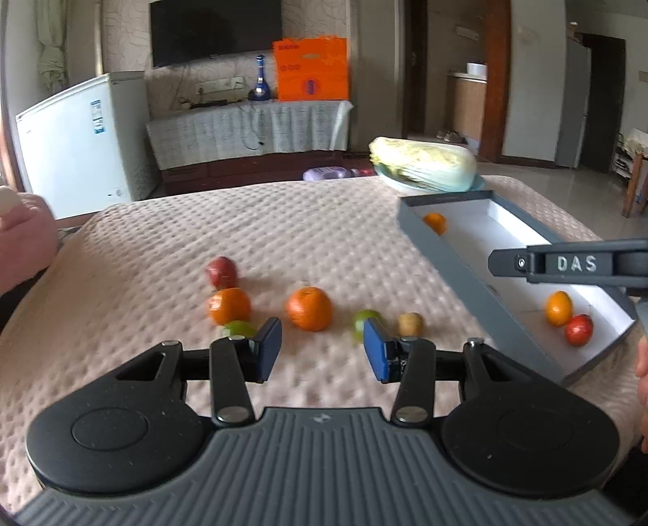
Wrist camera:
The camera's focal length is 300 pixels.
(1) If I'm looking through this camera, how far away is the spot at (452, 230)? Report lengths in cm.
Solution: 38.8 centimeters
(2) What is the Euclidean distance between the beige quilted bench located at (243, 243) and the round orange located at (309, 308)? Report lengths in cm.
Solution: 17.4 centimeters
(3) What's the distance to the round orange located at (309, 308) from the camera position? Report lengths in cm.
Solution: 24.5 centimeters
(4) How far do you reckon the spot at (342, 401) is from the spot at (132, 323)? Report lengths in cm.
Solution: 21.7 centimeters
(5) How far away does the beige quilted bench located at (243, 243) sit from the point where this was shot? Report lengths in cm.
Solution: 38.1 centimeters
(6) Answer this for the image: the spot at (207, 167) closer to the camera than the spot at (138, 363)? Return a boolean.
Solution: false
